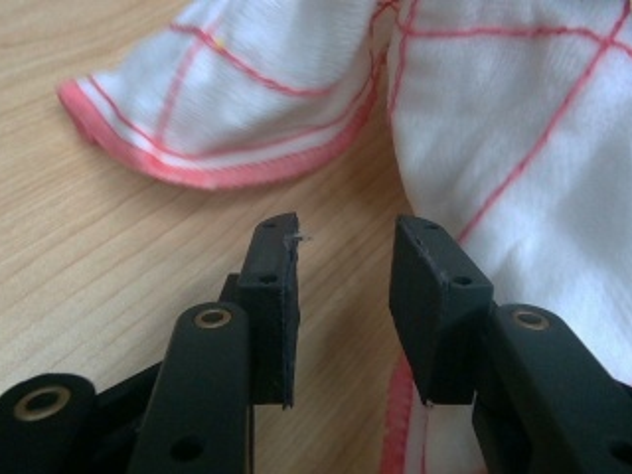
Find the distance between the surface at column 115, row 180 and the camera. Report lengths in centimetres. around 15.1 cm
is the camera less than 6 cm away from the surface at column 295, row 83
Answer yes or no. no
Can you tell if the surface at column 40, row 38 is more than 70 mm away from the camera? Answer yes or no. yes
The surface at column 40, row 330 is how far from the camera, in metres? around 0.124 m
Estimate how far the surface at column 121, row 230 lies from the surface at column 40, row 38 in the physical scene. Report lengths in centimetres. around 10.2 cm
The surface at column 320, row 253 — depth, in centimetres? around 15.0 cm
